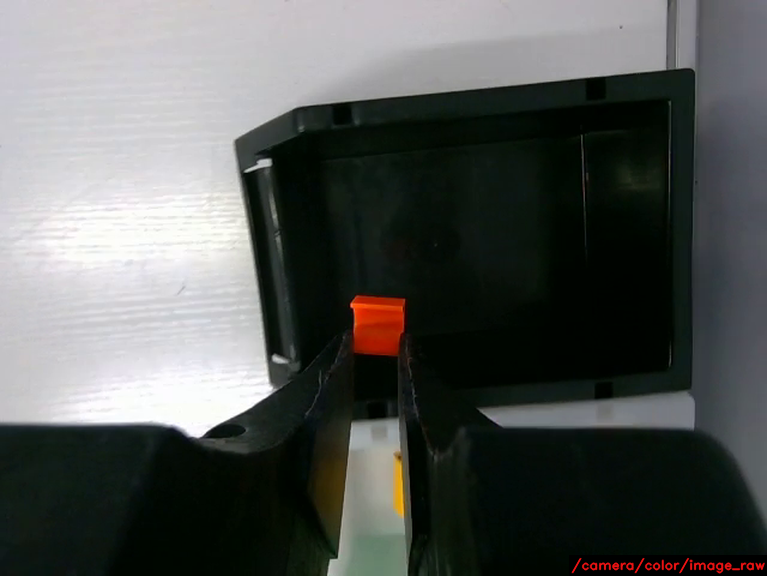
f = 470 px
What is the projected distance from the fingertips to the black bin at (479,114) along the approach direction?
75 mm

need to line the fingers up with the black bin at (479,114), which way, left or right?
right

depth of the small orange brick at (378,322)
143 mm

